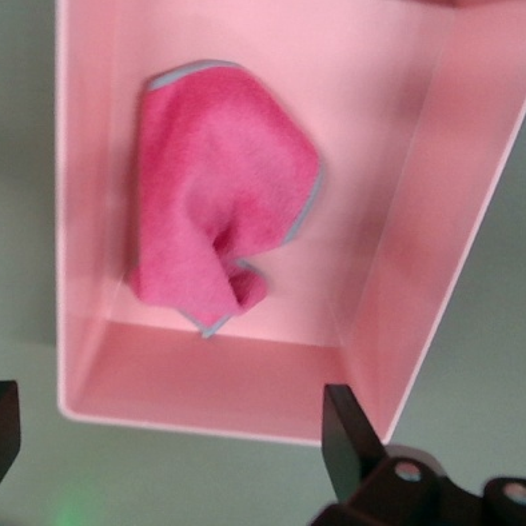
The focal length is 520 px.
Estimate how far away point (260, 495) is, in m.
0.562
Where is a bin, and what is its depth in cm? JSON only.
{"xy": [421, 273], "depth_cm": 35.7}
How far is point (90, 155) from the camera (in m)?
0.335
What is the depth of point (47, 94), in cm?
37.0
